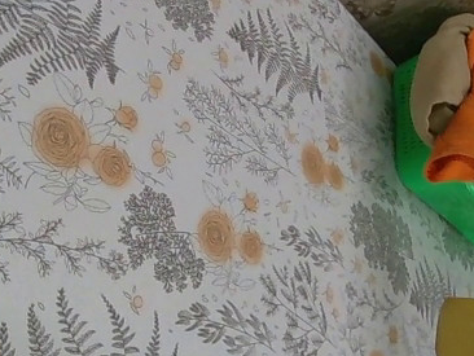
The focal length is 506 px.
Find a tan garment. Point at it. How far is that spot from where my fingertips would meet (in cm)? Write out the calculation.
Where the fingertips would meet: at (212, 326), depth: about 9.4 cm
Tan garment: at (451, 64), depth: about 59.4 cm
Ahead = object depth - fingertip depth = 59.4 - 9.4 = 50.0 cm
Right of the fingertips: about 29.3 cm
Down from the fingertips: about -12.7 cm
Straight-line distance = sqrt(ahead^2 + right^2 + down^2) = sqrt(50.0^2 + 29.3^2 + (-12.7)^2) = 59.3 cm
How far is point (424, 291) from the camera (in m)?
0.636
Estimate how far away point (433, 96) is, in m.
0.569
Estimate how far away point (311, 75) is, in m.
0.569
